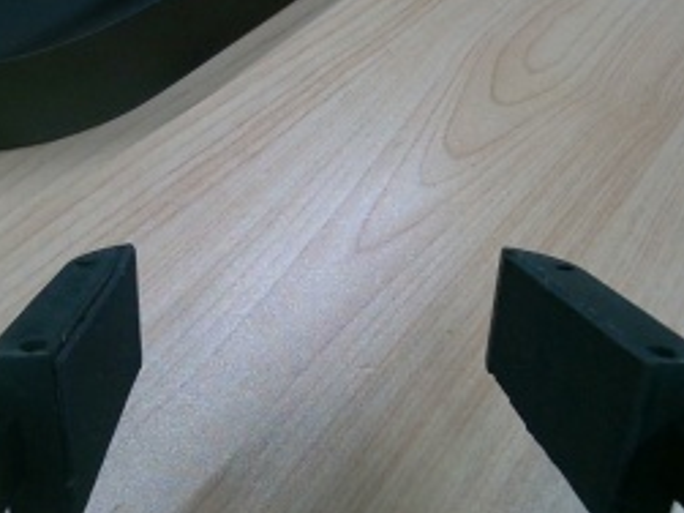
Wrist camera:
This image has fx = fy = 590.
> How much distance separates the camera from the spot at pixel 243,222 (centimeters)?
16.3 cm.
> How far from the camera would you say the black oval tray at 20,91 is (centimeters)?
16.2 cm.
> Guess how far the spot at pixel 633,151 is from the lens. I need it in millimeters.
184 mm.
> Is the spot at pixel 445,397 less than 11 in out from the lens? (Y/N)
Y.
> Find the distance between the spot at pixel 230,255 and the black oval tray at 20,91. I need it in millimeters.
81 mm.
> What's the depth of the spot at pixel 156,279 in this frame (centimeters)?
15.0 cm.
